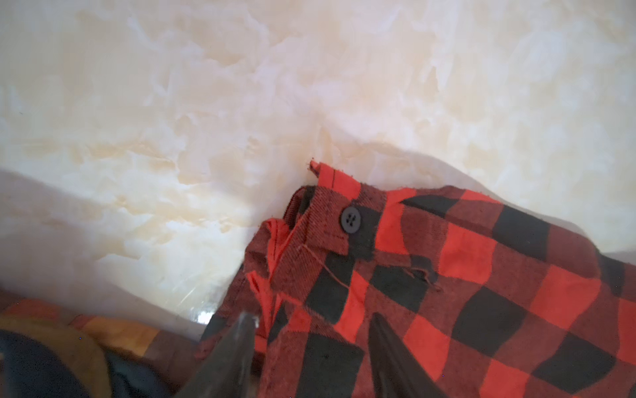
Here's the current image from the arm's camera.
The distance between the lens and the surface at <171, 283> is 14 centimeters.
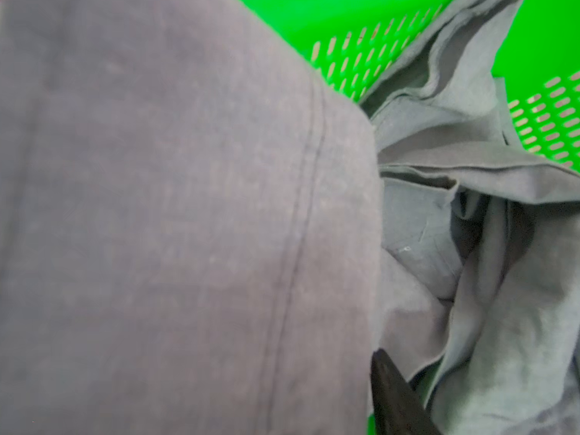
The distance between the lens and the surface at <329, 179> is 8 centimeters.
